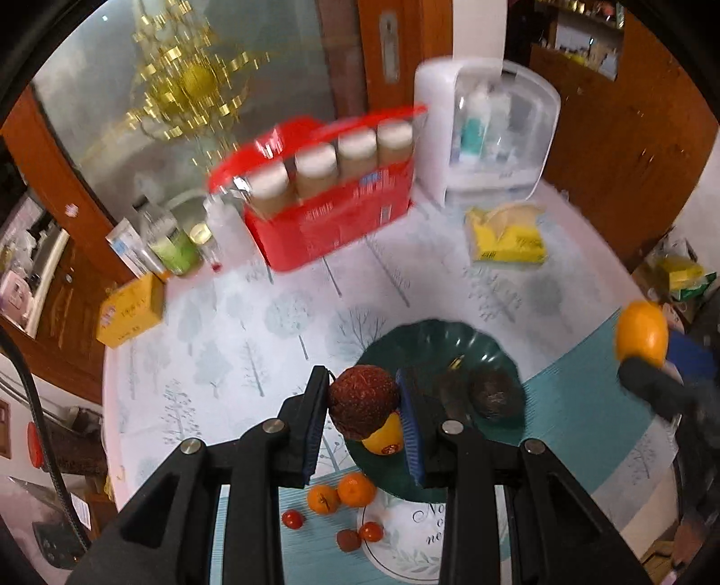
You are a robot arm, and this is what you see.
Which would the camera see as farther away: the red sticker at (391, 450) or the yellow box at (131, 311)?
yellow box
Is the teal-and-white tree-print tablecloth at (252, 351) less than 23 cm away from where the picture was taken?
no
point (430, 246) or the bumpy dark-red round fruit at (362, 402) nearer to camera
bumpy dark-red round fruit at (362, 402)
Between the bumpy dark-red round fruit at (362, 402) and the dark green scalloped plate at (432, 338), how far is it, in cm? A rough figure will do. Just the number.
28
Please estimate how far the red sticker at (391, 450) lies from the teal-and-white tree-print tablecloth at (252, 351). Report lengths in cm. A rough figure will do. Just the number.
25
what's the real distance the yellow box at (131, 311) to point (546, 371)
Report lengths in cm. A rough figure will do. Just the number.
74
